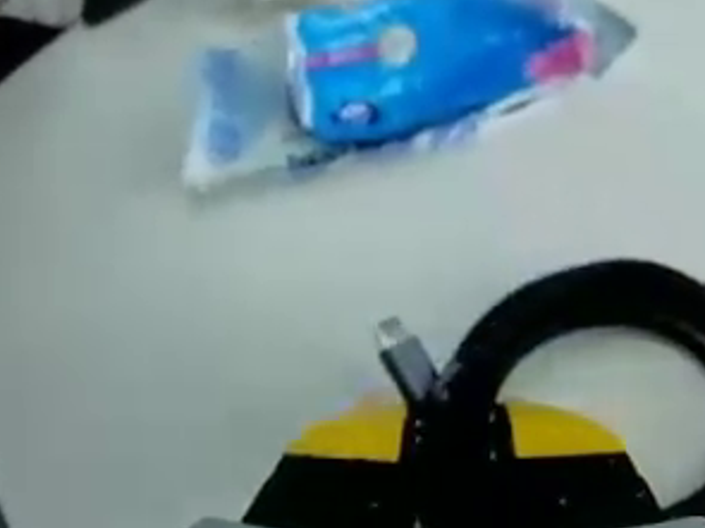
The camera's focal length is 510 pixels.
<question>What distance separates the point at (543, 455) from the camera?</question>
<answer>8.2 cm</answer>
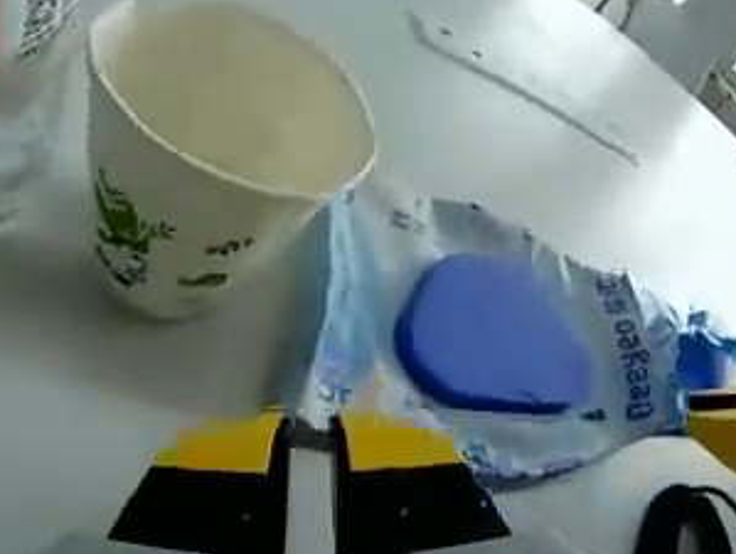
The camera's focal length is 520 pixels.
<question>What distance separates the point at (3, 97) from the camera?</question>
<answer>9.0 cm</answer>
